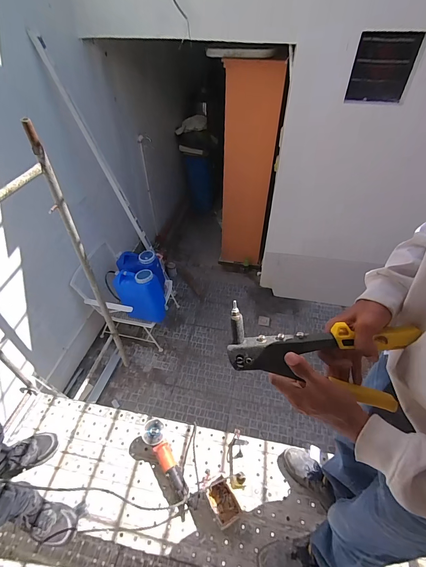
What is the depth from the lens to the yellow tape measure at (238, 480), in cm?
107.4
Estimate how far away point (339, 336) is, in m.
0.360
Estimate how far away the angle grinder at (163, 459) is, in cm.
109.5
